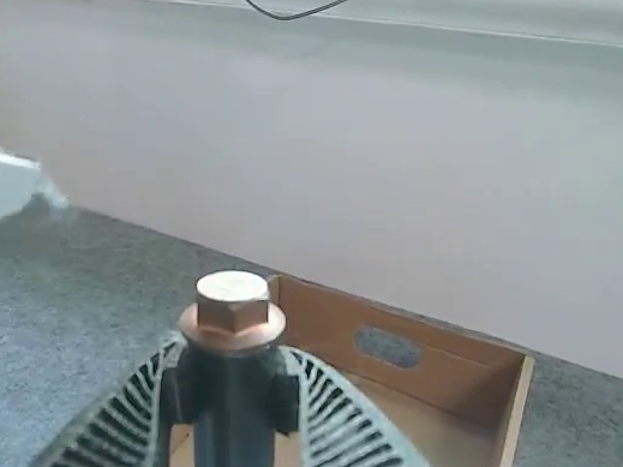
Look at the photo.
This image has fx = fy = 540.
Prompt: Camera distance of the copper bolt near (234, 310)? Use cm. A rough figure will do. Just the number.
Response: 11

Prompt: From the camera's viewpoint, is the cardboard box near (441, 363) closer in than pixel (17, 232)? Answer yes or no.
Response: Yes.

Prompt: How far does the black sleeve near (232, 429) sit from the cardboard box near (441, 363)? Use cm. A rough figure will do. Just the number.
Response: 29

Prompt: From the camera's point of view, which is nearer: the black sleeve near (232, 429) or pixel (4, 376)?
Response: black sleeve near (232, 429)

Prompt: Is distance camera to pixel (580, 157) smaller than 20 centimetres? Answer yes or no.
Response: No.

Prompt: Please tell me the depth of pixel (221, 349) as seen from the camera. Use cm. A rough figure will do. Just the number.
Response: 11

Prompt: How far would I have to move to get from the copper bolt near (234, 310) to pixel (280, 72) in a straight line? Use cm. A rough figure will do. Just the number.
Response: 38

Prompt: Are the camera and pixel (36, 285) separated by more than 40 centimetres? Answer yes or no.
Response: Yes.

